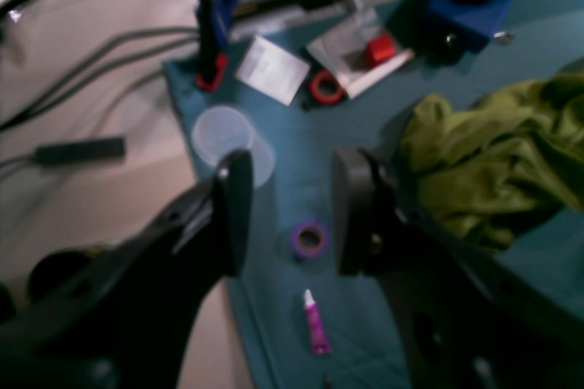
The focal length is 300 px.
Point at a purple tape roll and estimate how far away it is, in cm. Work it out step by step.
Location: (309, 236)
Edges: (310, 221), (310, 260)
Span in pixels = 260 - 221 = 39 px
True span: about 5.3 cm
Distance = focal length * true span / span in pixels = 300 * 5.3 / 39 = 40.8 cm
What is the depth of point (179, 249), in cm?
7.7
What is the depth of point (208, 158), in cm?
29.6
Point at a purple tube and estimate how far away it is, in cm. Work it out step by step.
Location: (319, 339)
Edges: (312, 297), (321, 354)
Span in pixels = sqrt((321 - 312)^2 + (354 - 297)^2) = 58 px
True span: about 7.7 cm
Distance = focal length * true span / span in pixels = 300 * 7.7 / 58 = 39.8 cm
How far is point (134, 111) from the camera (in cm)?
44.0
